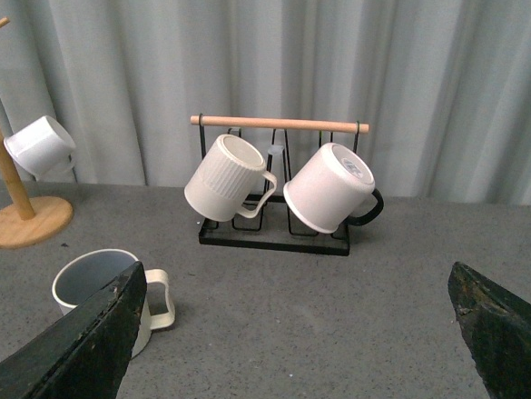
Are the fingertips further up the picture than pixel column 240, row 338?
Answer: yep
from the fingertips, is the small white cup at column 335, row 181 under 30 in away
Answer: yep
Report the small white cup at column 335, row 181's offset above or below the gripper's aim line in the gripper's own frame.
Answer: 5.6 in down
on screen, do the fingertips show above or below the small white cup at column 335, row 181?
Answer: below
